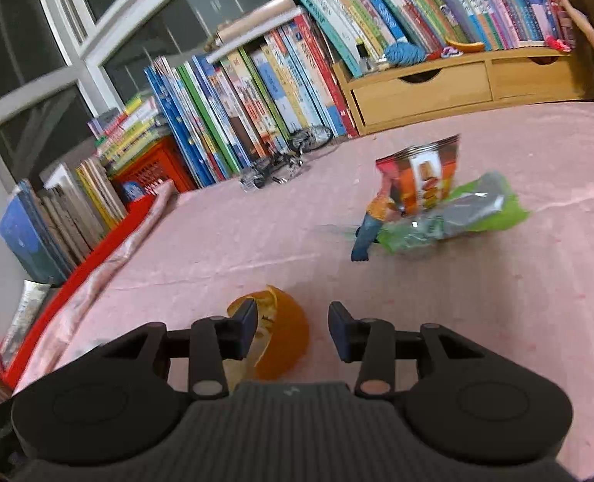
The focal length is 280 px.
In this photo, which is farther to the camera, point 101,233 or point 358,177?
point 101,233

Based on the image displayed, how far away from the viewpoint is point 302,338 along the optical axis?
0.567 feet

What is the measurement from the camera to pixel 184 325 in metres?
0.244

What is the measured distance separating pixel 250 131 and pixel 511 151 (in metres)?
0.459

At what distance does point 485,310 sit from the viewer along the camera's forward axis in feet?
0.453

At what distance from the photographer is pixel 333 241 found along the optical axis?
0.830ft

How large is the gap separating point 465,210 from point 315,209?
0.184 meters

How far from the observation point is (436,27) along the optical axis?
1.149 feet

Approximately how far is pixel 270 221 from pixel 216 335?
25.7cm

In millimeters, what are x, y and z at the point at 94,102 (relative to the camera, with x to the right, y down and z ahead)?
(-682, -468, 707)

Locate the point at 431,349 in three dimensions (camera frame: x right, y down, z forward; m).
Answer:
(0.037, 0.030, 0.069)

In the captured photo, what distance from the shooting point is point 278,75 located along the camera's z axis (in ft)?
1.544

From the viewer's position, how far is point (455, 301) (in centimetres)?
15.4

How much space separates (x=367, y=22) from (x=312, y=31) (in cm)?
10.6

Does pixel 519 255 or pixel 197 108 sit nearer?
pixel 519 255

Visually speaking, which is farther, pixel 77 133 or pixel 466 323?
pixel 77 133

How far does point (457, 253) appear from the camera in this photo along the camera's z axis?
0.179 meters

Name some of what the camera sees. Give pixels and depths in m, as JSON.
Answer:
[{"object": "pink bed", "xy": [218, 237], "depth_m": 0.356}, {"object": "orange peel", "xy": [282, 337], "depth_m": 0.160}]
